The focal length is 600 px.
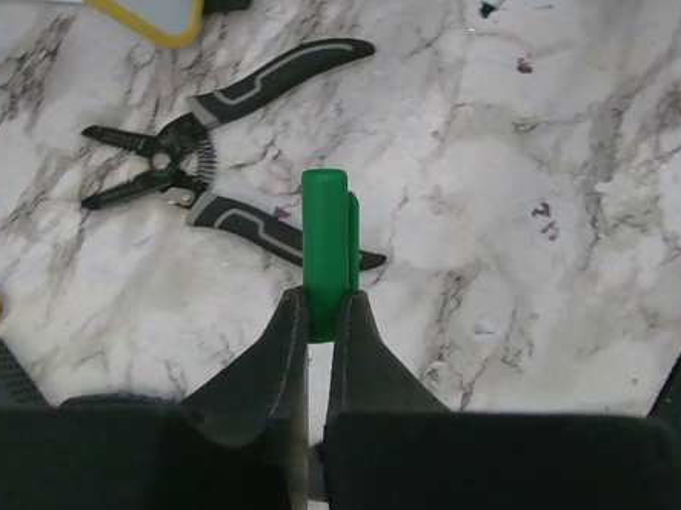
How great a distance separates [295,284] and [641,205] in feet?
0.60

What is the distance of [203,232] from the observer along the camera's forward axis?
1.057 feet

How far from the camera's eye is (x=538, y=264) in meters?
0.30

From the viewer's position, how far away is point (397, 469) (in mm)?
33

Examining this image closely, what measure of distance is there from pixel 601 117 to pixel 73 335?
0.990ft

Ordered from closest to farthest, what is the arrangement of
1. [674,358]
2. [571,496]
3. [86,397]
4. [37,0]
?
[571,496], [674,358], [86,397], [37,0]

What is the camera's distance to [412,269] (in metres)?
0.31

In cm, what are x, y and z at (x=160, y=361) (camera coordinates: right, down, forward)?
(-9.3, 5.5, 31.6)

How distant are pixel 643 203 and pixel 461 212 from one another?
0.09 m

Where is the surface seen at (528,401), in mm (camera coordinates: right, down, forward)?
(93, 72, 298)

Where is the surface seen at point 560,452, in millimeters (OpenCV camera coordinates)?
(12, 11, 34)

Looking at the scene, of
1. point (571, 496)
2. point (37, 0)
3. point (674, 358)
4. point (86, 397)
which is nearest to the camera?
point (571, 496)

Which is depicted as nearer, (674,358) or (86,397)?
(674,358)

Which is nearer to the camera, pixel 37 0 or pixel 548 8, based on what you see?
pixel 548 8

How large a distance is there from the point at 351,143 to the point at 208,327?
0.12 meters

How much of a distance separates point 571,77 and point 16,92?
1.014ft

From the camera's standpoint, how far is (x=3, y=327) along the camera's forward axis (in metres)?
0.33

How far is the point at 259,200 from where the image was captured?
1.055ft

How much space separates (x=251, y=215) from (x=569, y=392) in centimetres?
18.2

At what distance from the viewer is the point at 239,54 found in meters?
0.33

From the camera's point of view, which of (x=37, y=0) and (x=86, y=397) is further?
(x=37, y=0)

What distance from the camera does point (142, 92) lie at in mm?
334

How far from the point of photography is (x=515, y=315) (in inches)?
11.92
